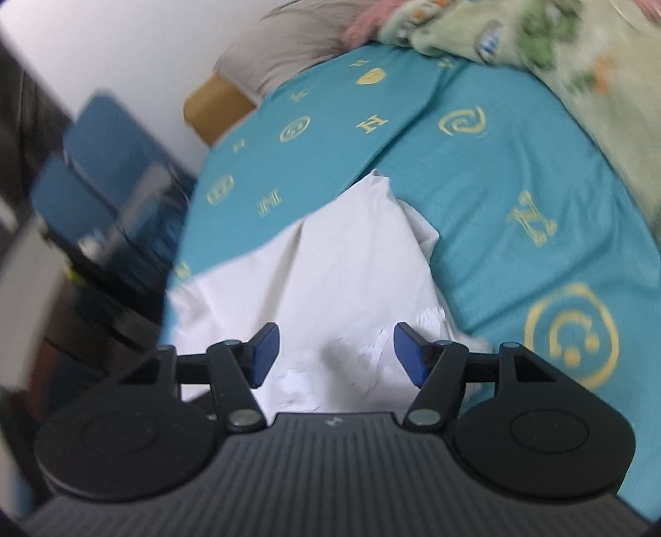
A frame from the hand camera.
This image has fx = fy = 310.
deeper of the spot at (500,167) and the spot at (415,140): the spot at (415,140)
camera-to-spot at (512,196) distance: 24.4 centimeters
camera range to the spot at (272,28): 75.6 centimeters
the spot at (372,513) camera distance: 3.4 centimeters
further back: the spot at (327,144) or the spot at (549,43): the spot at (327,144)
